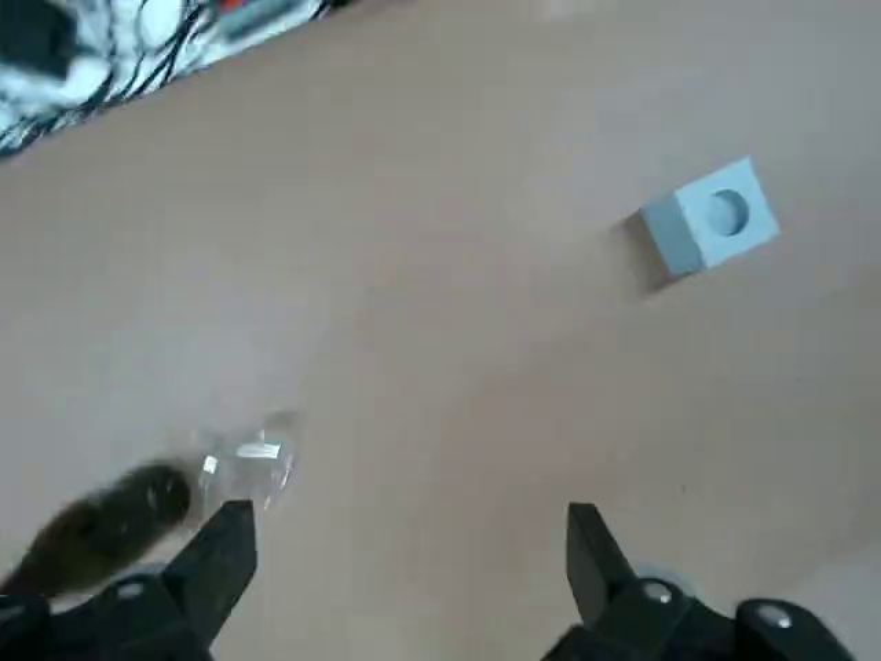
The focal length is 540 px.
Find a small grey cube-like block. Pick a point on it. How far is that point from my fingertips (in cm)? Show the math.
Where the fingertips would meet: pixel (414, 511), depth: about 15.6 cm
Small grey cube-like block: pixel (717, 216), depth: about 57.5 cm
Ahead = object depth - fingertip depth = 57.5 - 15.6 = 41.9 cm
Right of the fingertips: about 30.6 cm
Down from the fingertips: about -18.2 cm
Straight-line distance = sqrt(ahead^2 + right^2 + down^2) = sqrt(41.9^2 + 30.6^2 + (-18.2)^2) = 55.0 cm
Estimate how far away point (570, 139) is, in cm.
62.9
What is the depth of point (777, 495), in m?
0.656
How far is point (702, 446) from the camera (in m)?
0.649
